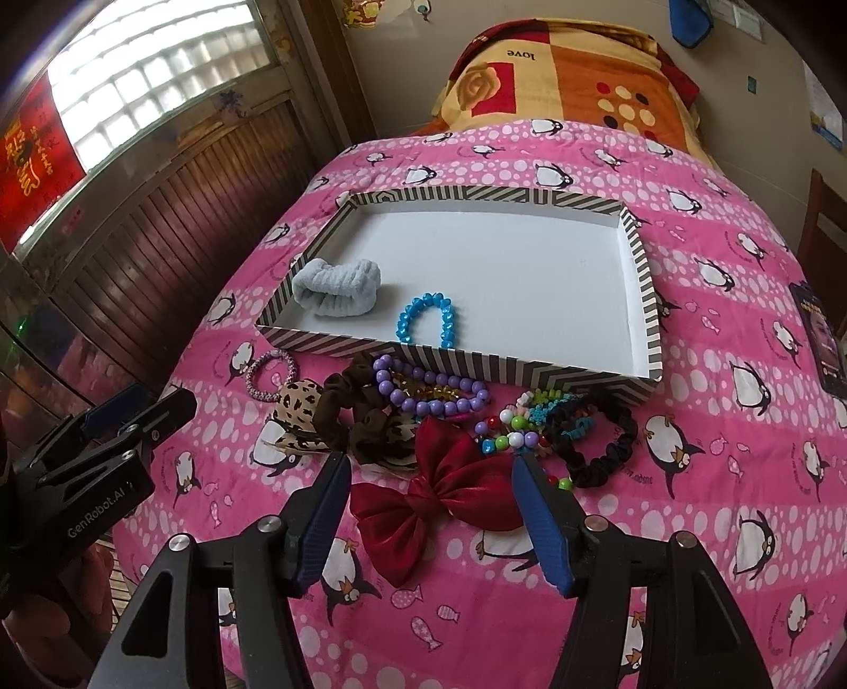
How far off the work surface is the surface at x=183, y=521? 0.000 meters.
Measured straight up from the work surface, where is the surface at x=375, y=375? 0.031 meters.
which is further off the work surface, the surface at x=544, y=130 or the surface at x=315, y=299 The surface at x=544, y=130.
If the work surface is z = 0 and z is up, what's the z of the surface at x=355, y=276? 0.037 meters.
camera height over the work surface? 0.205 meters.
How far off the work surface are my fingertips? 0.077 meters.
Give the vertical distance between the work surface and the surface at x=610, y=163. 0.021 meters.
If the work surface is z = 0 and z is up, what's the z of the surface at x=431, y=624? 0.000 meters.
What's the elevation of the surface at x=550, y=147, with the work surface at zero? 0.026 meters.
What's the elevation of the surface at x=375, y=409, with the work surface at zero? 0.027 meters.
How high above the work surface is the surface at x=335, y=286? 0.039 meters.
